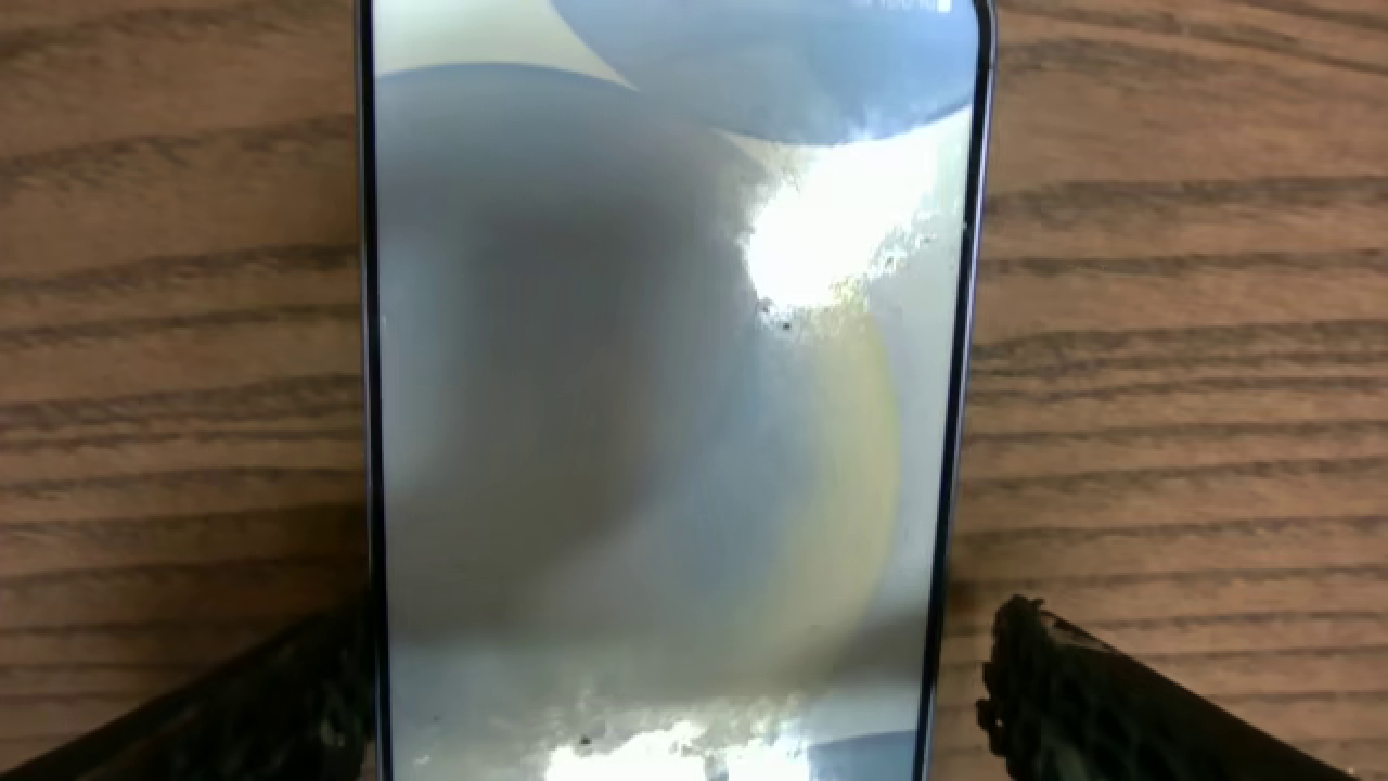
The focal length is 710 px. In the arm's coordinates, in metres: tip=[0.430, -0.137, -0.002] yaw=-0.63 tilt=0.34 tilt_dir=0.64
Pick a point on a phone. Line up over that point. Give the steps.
Phone: pixel (673, 174)
Where the gripper would land: (686, 631)
Gap right in the picture ≈ -0.003 m
Gap up in the picture ≈ 0.061 m
Picture right, in the arm's axes = (cos(yaw), sin(yaw)) = (cos(-0.63), sin(-0.63)) = (0.808, -0.589)
Picture up, in the arm's axes = (-sin(yaw), cos(yaw)) = (0.589, 0.808)
Move = gap right * picture right + gap up * picture up = -0.003 * (0.808, -0.589) + 0.061 * (0.589, 0.808) = (0.034, 0.051) m
New position = tip + move = (0.430, -0.137) + (0.034, 0.051) = (0.464, -0.086) m
Distance to move = sqrt(0.034^2 + 0.051^2) = 0.061 m
Lined up before the move (within 0.02 m)? 0.061 >= 0.02, so no
